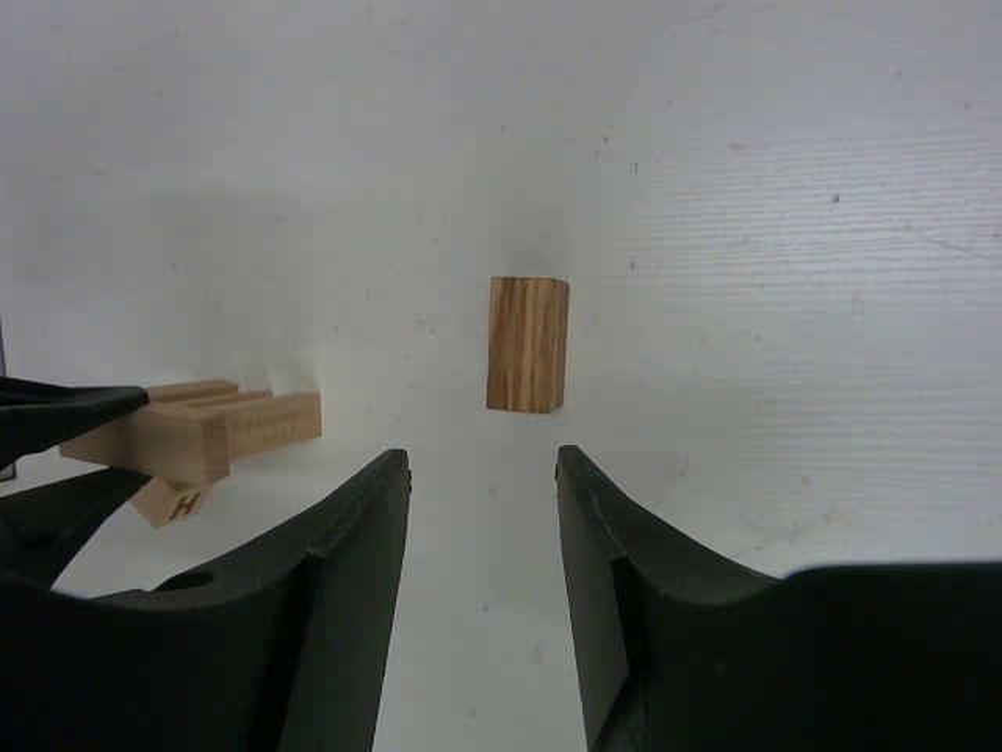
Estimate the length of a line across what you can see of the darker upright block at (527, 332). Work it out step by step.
Real size ≈ 5.9 cm
Opposite edges: (525, 413), (530, 278)
Size in pixels = √((530 − 525)² + (413 − 278)²) = 135 px
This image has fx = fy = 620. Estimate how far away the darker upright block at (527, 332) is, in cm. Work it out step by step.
Depth = focal length × real size ÷ size in pixels = 620 × 5.9 ÷ 135 = 27.1 cm
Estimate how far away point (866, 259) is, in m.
0.254
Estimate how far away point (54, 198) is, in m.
0.399
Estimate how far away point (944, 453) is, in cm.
25.0
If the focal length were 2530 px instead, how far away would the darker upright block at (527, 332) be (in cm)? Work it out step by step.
Depth = focal length × real size ÷ size in pixels = 2530 × 5.9 ÷ 135 = 110.6 cm
